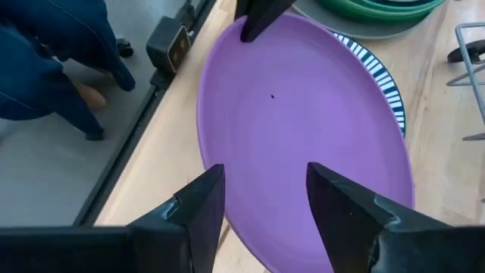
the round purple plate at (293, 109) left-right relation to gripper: right
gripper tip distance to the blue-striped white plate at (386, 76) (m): 0.278
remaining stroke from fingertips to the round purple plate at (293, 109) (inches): 3.3
